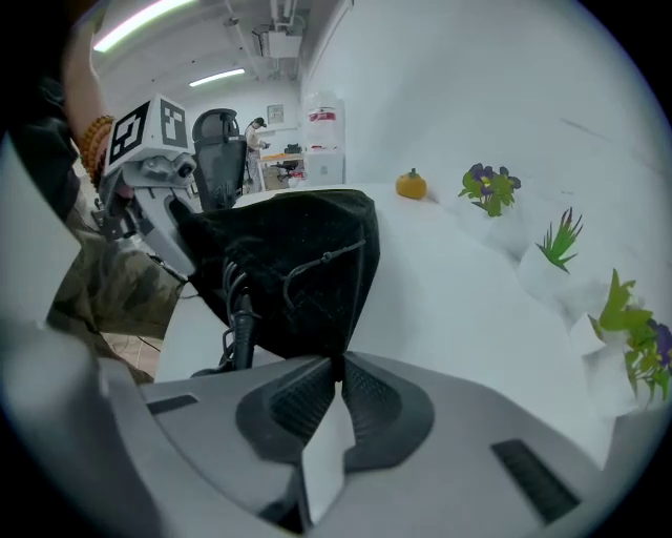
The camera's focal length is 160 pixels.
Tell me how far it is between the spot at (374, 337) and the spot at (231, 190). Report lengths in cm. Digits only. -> 121.7
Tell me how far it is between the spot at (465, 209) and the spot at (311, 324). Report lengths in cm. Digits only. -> 38.0
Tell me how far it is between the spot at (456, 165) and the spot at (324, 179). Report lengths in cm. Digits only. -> 110.9
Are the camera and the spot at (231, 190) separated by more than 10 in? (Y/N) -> Y
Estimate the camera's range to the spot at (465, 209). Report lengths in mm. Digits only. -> 272
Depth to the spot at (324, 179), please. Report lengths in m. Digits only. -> 1.230
